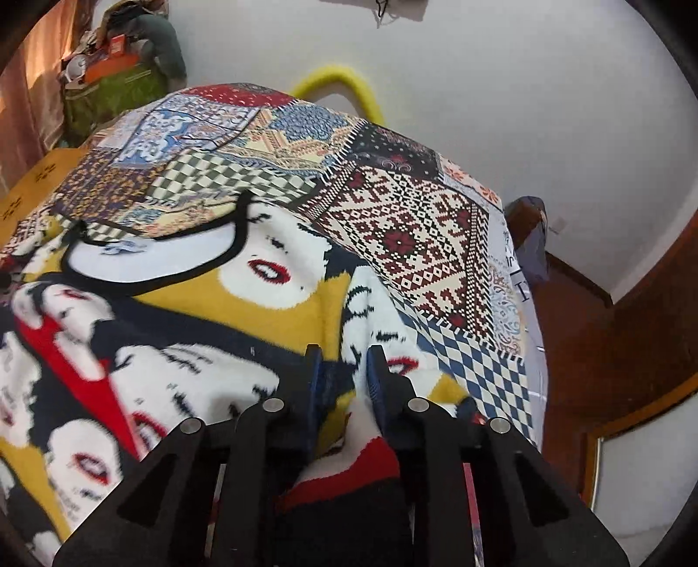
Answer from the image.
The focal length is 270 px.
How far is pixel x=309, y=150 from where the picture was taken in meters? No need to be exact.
0.36 m
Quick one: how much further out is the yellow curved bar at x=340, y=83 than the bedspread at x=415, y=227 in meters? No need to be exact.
0.59 m
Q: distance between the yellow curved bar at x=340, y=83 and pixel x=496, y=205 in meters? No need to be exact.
0.92 m
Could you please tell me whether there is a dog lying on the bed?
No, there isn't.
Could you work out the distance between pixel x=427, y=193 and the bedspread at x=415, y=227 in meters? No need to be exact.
0.07 m
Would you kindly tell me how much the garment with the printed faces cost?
Sorry, the photo can't show that.
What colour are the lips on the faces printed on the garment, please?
The lips on the printed faces are red.
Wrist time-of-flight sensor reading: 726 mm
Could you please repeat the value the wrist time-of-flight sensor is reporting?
The wrist time-of-flight sensor is reporting 726 mm.
